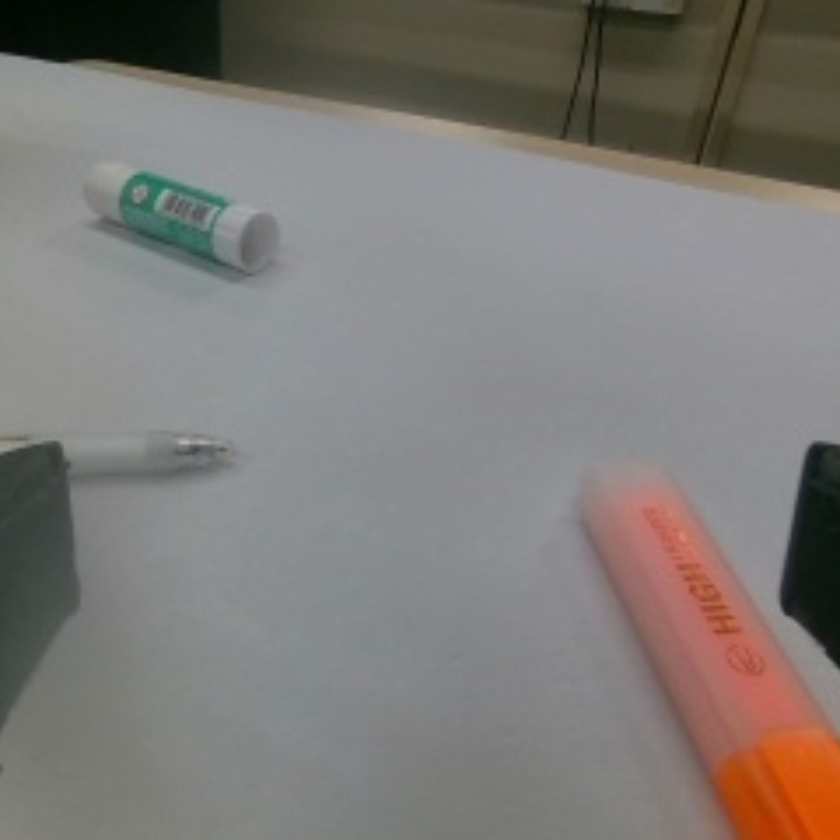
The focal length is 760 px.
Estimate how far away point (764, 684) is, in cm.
14.4
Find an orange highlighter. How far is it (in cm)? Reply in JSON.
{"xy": [796, 789], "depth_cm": 12.7}
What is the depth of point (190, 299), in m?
0.291
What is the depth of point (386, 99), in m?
1.594
